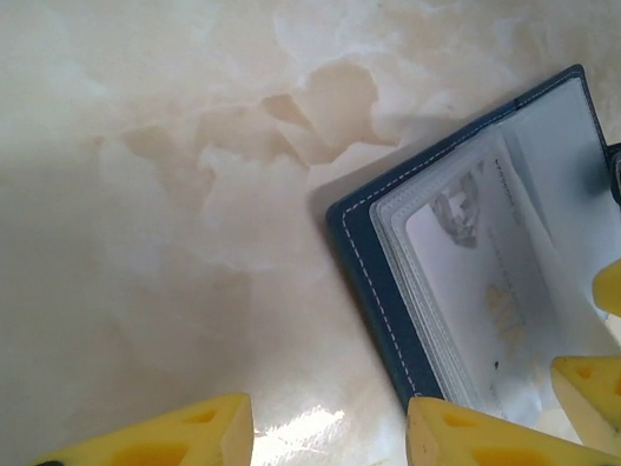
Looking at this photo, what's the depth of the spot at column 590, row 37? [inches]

Close to 8.7 in.

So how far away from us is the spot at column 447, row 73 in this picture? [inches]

Close to 6.3 in.

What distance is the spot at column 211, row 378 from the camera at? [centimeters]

Looks like 10.7 cm.

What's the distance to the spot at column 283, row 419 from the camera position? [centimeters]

Approximately 11.6 cm.

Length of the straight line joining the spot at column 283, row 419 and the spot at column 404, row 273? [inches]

Close to 2.0 in.

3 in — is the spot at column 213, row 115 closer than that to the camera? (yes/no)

no

